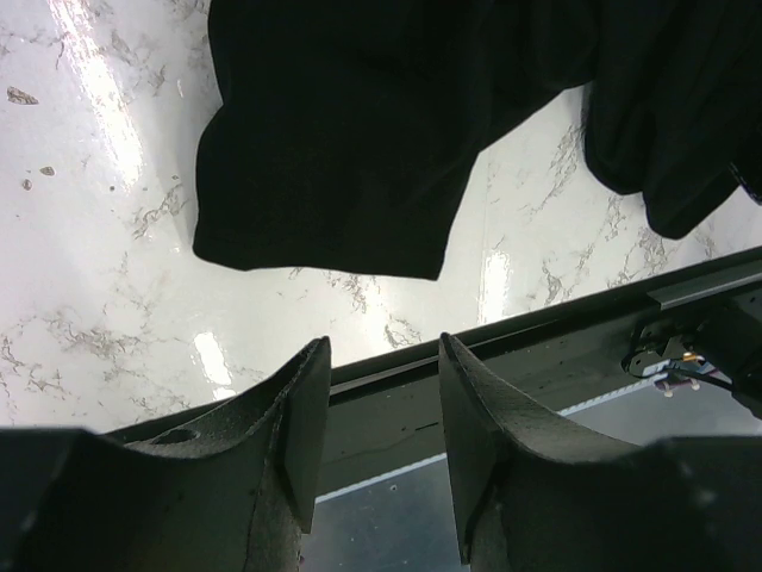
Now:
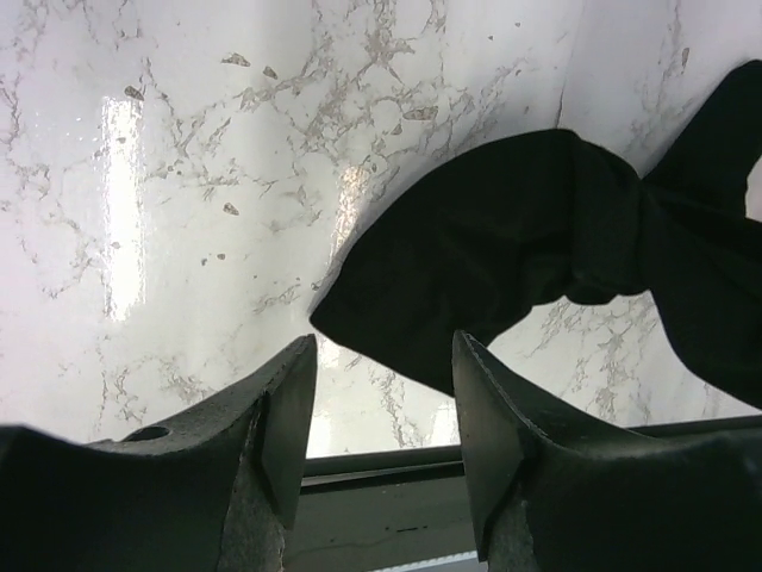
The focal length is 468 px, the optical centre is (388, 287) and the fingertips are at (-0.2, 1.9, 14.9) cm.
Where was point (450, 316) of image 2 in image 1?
[386, 187]
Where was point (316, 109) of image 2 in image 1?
out of view
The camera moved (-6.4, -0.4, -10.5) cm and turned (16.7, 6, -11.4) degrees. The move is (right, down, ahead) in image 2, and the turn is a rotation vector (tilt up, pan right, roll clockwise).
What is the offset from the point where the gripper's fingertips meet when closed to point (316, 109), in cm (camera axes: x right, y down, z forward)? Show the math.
Same point in image 1: out of view, so can't triangulate
Depth by eye ≈ 30.6 cm
Right of the camera = (x − centre x) × depth ÷ focal length = (316 − 388) × 30.6 ÷ 468 = -4.7 cm
Down from the camera = (y − centre y) × depth ÷ focal length = (109 − 287) × 30.6 ÷ 468 = -11.6 cm
Offset = (right, down, depth) − fingertips = (-4.7, -11.6, 30.6) − (-0.2, 1.9, 14.9) = (-4.5, -13.5, 15.7) cm
Would the fingertips close on that exact spot? no
